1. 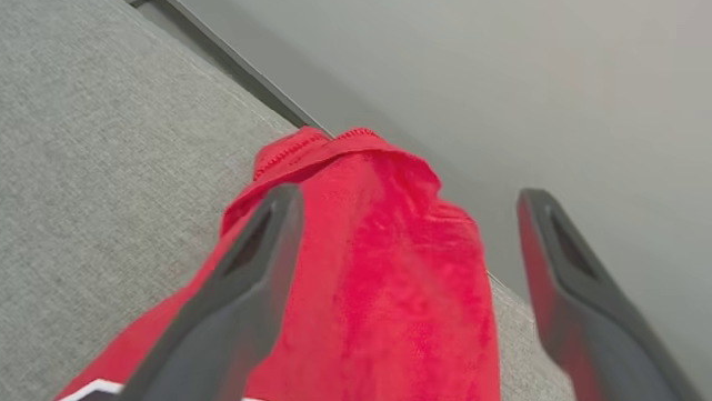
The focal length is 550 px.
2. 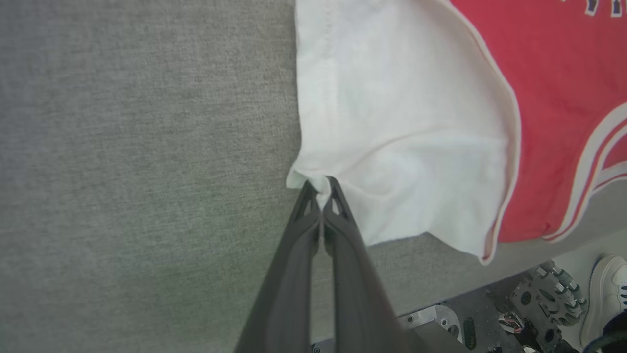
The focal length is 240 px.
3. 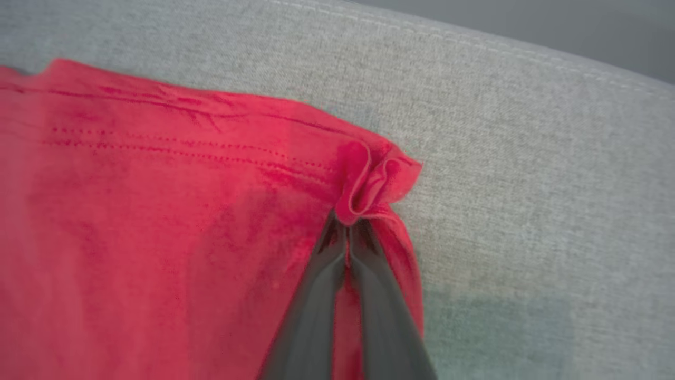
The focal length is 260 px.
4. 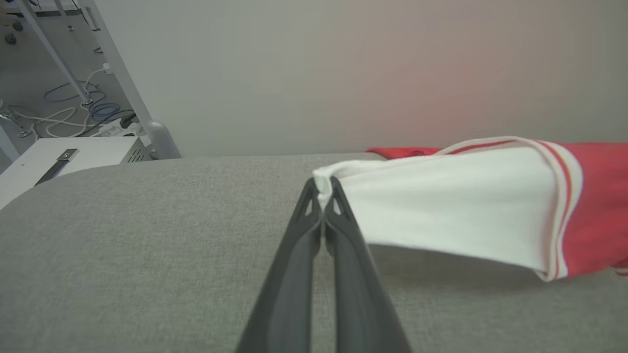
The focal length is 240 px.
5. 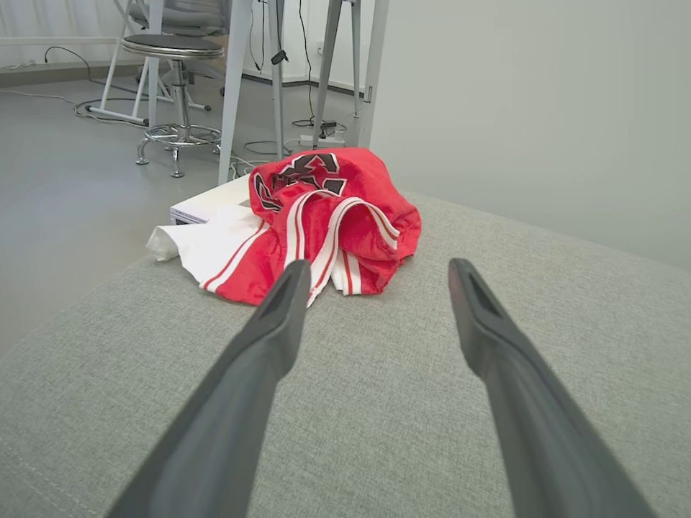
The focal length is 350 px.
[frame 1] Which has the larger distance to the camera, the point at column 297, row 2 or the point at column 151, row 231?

The point at column 297, row 2

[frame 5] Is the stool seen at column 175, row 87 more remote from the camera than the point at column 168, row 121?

No

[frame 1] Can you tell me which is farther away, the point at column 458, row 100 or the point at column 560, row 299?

The point at column 458, row 100

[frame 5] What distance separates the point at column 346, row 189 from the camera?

35.3 centimeters

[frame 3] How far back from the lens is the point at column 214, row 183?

10.1 centimeters

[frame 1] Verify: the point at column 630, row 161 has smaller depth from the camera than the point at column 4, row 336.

No

